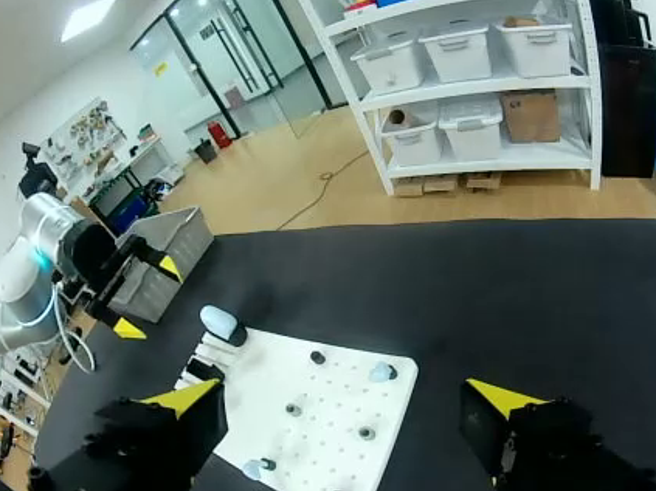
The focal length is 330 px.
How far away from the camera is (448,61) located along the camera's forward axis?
1160mm

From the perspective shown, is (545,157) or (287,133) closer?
(545,157)

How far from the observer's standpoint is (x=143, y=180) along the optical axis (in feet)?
12.774

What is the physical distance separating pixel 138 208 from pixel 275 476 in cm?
391.2

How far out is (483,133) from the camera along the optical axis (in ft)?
4.383

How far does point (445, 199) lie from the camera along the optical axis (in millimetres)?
1608

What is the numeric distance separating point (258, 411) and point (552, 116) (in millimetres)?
1651

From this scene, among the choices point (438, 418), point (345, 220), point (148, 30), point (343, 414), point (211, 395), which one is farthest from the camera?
point (148, 30)

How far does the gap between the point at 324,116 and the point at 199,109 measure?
2.033 metres

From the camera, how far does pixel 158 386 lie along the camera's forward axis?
1.335 feet

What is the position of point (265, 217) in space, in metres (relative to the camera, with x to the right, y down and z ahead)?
(-0.436, -0.198, 2.278)

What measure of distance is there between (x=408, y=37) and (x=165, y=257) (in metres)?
1.439

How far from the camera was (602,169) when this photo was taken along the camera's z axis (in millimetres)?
1176

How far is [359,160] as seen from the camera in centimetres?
231.1

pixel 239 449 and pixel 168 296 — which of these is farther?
pixel 168 296

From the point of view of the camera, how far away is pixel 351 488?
211 mm

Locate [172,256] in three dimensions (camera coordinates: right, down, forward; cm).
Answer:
(-28.7, 1.6, 55.9)

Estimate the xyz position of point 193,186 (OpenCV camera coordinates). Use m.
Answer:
(-1.624, -0.725, 3.680)

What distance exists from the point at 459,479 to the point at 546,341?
0.461 ft

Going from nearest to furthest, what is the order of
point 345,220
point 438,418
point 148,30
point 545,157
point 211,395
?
point 211,395, point 438,418, point 545,157, point 345,220, point 148,30

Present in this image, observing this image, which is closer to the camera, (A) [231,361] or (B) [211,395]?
(B) [211,395]

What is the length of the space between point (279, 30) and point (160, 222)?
3.166 meters

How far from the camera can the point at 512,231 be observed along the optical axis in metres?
0.337
